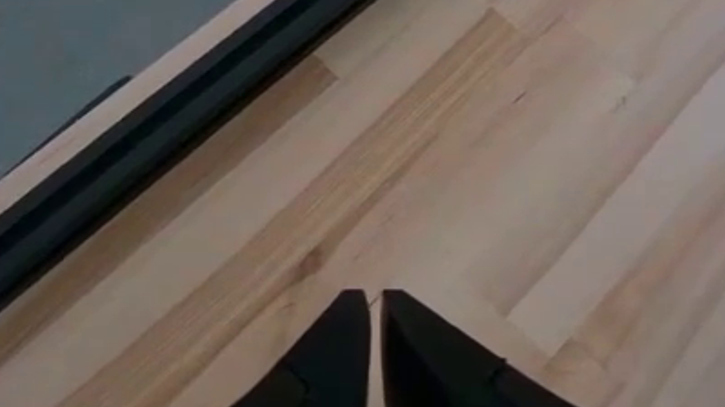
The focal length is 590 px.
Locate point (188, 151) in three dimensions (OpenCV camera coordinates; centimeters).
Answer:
(-7.0, -2.1, 23.3)

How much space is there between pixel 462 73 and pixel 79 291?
0.592ft

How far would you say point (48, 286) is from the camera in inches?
8.29

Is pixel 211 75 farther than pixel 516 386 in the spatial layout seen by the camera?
Yes

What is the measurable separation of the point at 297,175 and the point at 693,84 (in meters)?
0.184

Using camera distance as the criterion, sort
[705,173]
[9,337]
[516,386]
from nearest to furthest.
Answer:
1. [516,386]
2. [9,337]
3. [705,173]

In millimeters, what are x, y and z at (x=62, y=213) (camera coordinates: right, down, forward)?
(-107, 4, 202)

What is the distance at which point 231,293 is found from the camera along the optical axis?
218 mm

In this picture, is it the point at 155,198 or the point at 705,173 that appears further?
the point at 705,173

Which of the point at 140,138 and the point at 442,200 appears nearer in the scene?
the point at 140,138

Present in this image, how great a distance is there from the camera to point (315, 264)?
225 millimetres

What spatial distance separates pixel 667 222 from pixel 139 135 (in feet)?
0.703

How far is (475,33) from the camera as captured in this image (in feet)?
0.885

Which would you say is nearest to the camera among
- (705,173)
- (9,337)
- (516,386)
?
(516,386)

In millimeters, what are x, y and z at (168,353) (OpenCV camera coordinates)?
(-71, 54, 208)

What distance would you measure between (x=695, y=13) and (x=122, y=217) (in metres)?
0.275

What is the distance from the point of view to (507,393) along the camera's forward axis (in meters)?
0.067

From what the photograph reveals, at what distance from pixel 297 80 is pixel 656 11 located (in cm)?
17.4

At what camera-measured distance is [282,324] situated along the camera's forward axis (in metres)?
0.216

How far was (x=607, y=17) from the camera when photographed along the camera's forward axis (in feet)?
0.922

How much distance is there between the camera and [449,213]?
239 millimetres

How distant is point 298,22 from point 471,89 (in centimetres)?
7.9

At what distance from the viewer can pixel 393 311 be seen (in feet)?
0.311
